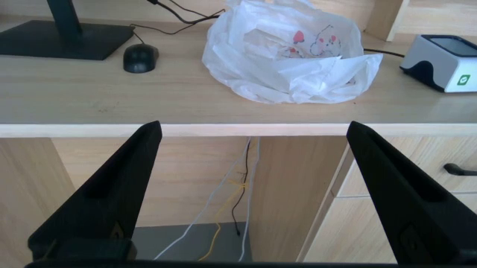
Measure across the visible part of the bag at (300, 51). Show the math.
True size ~ 24.0 cm
Edge pixels: (204, 51), (363, 51)
Apparent size = 363 - 204 = 159 px
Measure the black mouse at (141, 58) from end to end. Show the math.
True size ~ 5.4 cm
Edge pixels: (123, 58), (157, 58)
Apparent size = 157 - 123 = 34 px
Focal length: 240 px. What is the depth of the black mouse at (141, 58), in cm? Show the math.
Depth = focal length * true size / apparent size = 240 * 5.4 / 34 = 38.1 cm
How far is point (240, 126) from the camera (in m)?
0.291
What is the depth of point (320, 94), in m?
0.272
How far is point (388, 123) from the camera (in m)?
0.315
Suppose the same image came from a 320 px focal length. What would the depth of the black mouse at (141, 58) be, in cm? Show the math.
Depth = focal length * true size / apparent size = 320 * 5.4 / 34 = 50.8 cm
